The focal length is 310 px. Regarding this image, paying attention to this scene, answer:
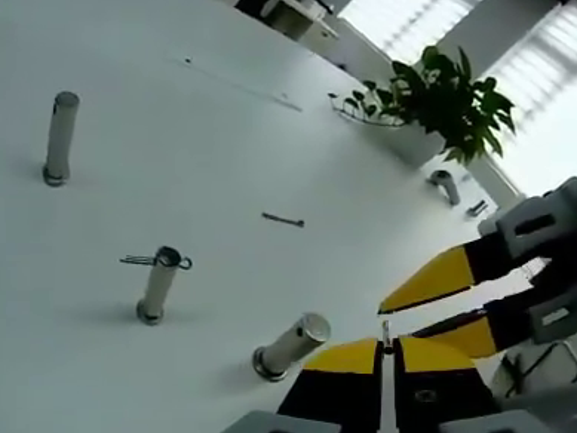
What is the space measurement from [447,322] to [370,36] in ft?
12.557

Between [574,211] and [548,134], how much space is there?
2.468 meters

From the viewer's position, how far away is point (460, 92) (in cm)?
73.1

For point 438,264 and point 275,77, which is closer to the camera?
point 438,264

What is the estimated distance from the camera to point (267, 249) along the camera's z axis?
290mm

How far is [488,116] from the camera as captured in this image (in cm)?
70.0

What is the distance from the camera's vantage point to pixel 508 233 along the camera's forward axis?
12.1 centimetres

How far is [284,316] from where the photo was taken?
0.246 metres

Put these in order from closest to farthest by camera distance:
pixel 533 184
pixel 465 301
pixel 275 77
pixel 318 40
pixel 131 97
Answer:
pixel 131 97 → pixel 465 301 → pixel 275 77 → pixel 533 184 → pixel 318 40

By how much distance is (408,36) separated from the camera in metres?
2.781

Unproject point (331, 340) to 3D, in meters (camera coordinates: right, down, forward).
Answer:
(0.032, 0.106, 0.253)

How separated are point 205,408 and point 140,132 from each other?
0.247 metres

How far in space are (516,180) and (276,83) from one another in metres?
2.159

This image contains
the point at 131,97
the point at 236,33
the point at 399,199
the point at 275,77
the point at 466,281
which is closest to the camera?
the point at 466,281

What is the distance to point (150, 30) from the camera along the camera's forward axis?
1.414 ft

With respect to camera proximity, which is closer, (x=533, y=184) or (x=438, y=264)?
(x=438, y=264)

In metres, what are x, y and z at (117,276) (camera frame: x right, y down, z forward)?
(-0.118, 0.040, 0.187)

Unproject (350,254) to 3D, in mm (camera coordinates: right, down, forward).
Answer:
(72, 45, 361)

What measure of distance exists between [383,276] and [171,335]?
26.6 cm

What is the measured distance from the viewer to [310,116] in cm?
60.9

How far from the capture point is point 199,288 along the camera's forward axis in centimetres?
22.1

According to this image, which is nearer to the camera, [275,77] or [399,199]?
[399,199]

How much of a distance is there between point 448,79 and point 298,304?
2.557 ft
